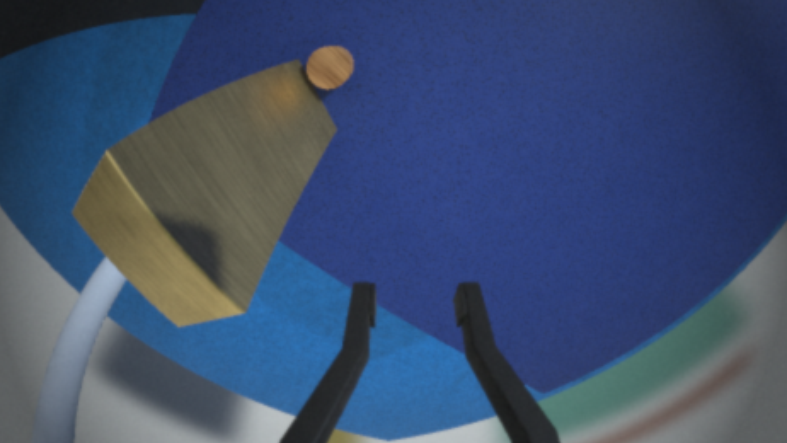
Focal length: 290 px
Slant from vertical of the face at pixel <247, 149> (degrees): 0
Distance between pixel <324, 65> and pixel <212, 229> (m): 0.191
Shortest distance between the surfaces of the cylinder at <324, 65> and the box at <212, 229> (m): 0.007
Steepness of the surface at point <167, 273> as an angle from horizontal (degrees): 0
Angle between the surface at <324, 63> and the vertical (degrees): 90
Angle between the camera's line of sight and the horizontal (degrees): 54
